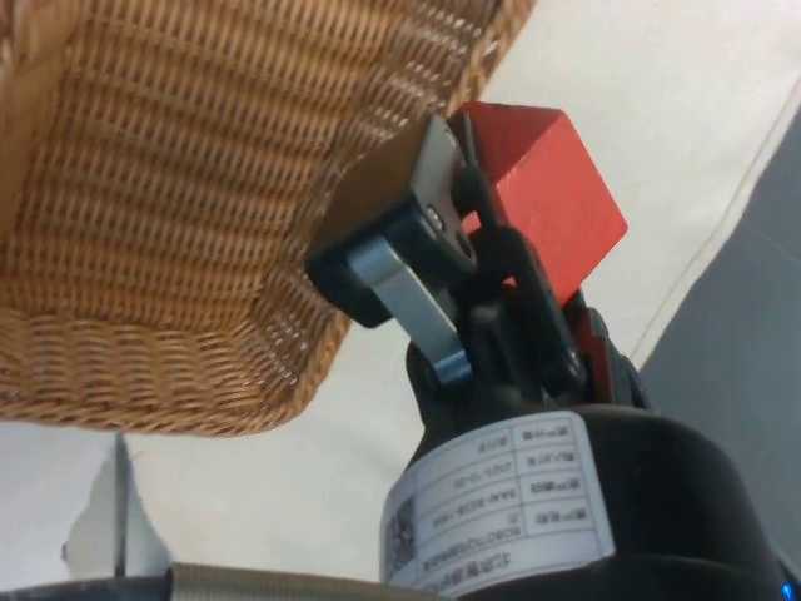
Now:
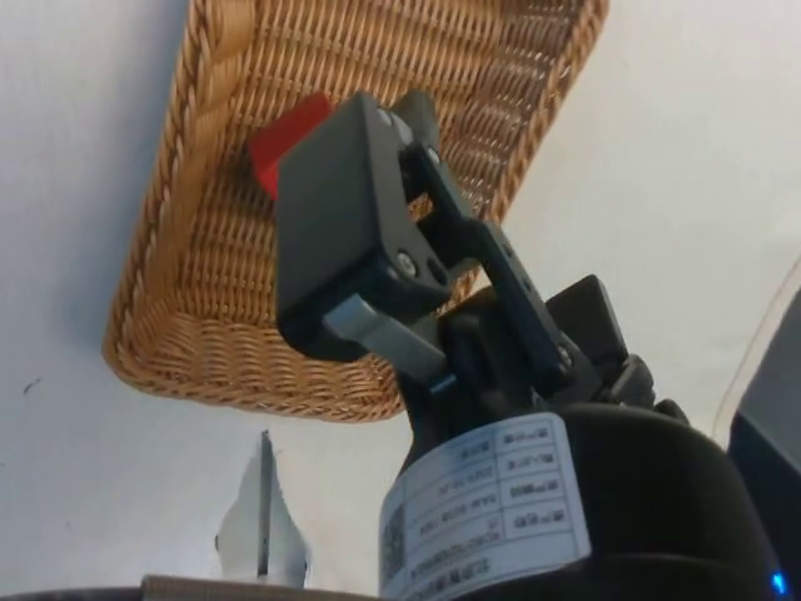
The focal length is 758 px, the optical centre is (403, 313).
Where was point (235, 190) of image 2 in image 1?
[75, 162]
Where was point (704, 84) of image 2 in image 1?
[633, 59]
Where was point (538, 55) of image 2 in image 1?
[460, 22]
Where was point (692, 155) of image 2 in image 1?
[613, 137]
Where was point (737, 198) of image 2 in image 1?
[653, 183]
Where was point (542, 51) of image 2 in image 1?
[465, 18]
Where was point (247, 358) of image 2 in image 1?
[93, 365]
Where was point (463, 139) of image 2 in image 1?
[365, 112]
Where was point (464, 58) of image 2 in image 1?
[371, 13]
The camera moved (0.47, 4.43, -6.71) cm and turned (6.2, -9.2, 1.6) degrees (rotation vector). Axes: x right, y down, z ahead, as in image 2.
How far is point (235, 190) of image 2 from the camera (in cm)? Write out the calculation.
In image 1: (75, 162)
Lens distortion: small
Without the rotation = (75, 162) rotated by (-6.2, 9.2, -1.6) degrees = (212, 259)
Shift in y = 259 - 190 = 69 px
Pixels from centre = 259 - 313 = -54 px
Depth = (focal length * move down - pixels from centre * move ahead) / shift = (758 * 4.43 - (-54) * (-6.71)) / 69 = (3357.94 - 362.34) / 69 = 2995.6 / 69 = 43.4 cm
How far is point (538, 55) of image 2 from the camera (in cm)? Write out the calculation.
In image 1: (460, 22)
Lens distortion: small
Without the rotation = (460, 22) rotated by (-6.2, 9.2, -1.6) degrees = (574, 104)
Shift in y = 104 - 55 = 49 px
Pixels from centre = 104 - 313 = -209 px
Depth = (focal length * move down - pixels from centre * move ahead) / shift = (758 * 4.43 - (-209) * (-6.71)) / 49 = (3357.94 - 1402.39) / 49 = 1955.55 / 49 = 39.9 cm
